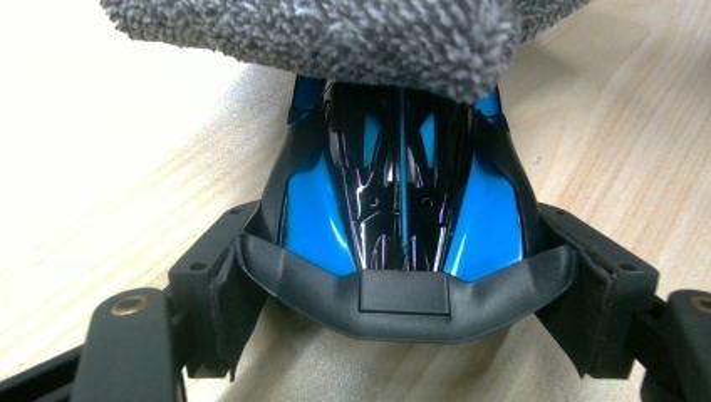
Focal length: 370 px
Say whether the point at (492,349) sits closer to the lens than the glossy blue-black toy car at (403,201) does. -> No
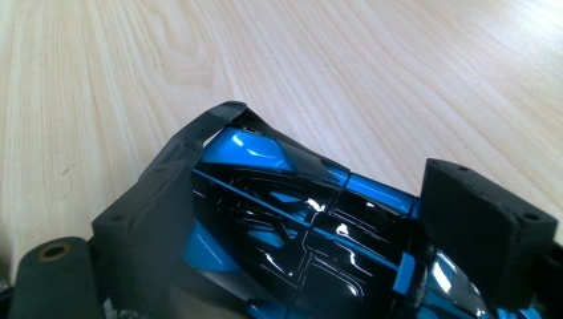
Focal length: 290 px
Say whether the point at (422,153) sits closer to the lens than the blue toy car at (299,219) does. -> No
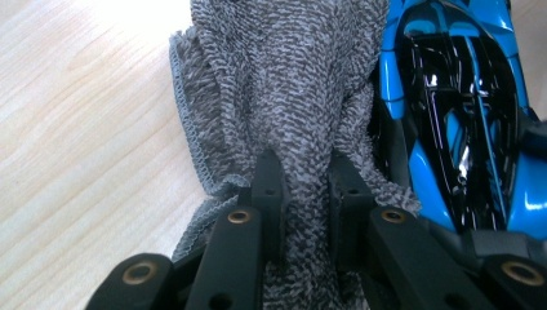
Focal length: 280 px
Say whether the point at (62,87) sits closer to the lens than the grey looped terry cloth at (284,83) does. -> No
